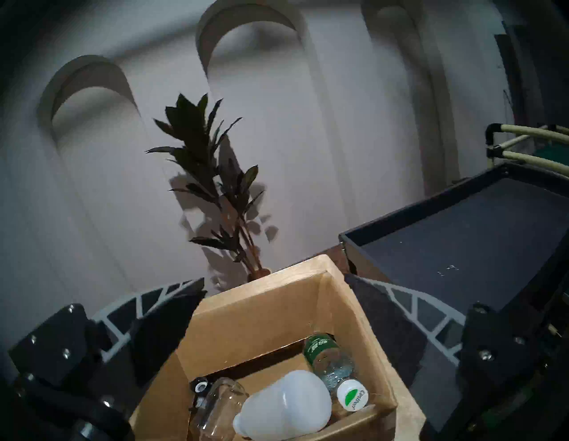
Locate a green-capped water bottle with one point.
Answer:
[333, 366]

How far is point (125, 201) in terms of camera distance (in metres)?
1.699

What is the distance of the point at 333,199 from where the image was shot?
2.164 meters

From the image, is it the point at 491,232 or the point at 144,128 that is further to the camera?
the point at 144,128

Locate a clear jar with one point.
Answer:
[220, 400]

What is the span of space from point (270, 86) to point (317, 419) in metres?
2.039

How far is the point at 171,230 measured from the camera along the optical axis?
185.4cm

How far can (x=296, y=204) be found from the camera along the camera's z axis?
2099 millimetres

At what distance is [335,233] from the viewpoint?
229.4cm

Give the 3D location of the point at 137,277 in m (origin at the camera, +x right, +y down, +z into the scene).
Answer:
(-1.396, 0.531, 1.913)

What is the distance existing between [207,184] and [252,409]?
1356 mm

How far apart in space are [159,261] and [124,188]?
2.350 feet

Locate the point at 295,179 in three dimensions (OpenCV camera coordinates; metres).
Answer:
(0.118, -0.395, 2.021)

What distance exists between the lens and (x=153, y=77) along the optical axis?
1325mm

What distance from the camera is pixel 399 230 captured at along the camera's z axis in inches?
22.45

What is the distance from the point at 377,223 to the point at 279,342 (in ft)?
1.245

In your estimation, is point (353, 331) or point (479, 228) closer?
point (353, 331)

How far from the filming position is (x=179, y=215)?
1827 mm

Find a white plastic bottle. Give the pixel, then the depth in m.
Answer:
[286, 403], 0.244 m

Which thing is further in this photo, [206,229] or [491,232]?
[206,229]
